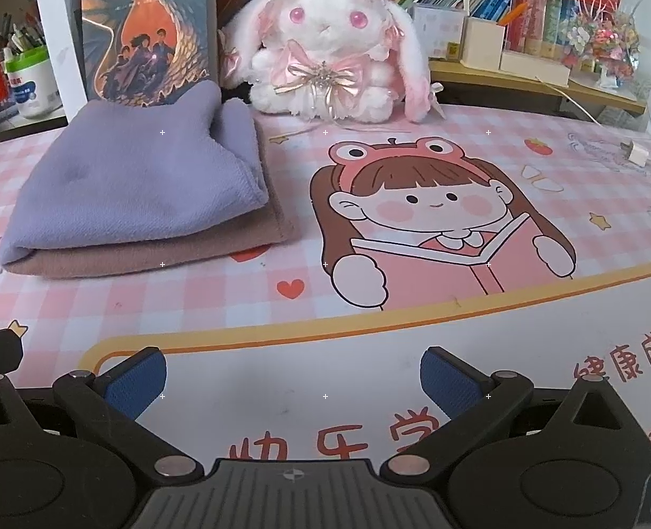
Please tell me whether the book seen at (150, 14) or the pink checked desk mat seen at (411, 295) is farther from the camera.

the book

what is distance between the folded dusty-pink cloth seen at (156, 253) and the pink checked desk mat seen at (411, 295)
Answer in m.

roughly 0.16 m

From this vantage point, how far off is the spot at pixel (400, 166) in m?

roughly 0.34 m

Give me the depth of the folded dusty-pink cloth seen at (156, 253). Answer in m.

roughly 0.23 m

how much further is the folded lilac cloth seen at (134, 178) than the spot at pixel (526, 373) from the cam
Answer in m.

roughly 0.04 m

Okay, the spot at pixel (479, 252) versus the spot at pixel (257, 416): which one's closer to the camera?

the spot at pixel (257, 416)

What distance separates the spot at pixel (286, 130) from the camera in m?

roughly 0.39 m

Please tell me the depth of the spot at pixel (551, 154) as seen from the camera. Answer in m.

roughly 0.39 m

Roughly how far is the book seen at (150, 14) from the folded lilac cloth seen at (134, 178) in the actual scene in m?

roughly 0.23 m

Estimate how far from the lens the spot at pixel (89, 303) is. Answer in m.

roughly 0.22 m

